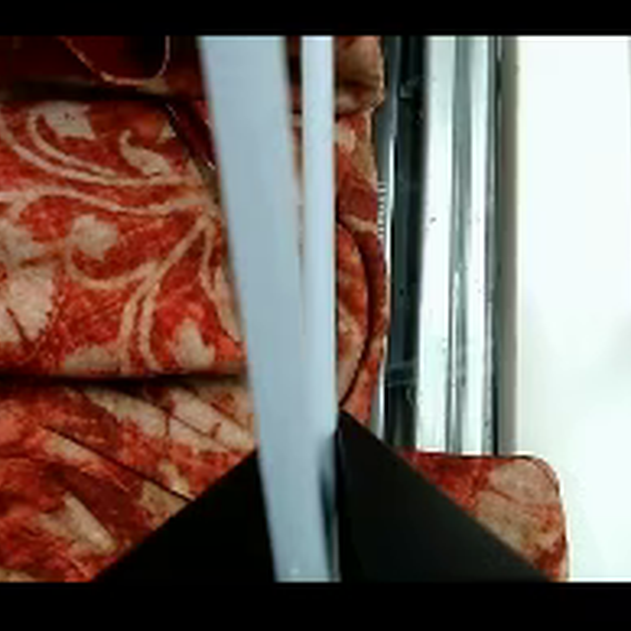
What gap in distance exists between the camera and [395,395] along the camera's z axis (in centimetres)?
33.8

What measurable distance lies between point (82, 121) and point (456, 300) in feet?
0.576

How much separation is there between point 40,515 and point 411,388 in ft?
0.552

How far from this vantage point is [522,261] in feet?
1.173

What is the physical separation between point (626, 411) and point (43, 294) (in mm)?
252

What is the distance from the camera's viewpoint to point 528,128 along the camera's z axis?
1.224ft

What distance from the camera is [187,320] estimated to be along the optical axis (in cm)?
26.5

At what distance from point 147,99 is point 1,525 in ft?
0.529

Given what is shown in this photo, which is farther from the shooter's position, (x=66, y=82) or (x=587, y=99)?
(x=587, y=99)

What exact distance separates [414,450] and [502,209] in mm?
121

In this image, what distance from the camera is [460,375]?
343mm

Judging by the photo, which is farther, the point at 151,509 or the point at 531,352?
the point at 531,352

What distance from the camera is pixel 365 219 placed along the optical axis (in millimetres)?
313

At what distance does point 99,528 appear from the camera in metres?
0.227

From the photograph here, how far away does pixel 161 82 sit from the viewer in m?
0.290

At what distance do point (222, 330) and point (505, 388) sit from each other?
0.460 feet

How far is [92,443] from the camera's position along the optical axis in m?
0.260

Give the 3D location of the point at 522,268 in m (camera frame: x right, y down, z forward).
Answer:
(0.094, -0.021, 0.357)

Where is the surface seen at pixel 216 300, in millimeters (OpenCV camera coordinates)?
(-35, -5, 272)

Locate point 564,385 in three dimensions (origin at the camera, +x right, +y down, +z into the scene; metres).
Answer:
(0.110, 0.031, 0.347)
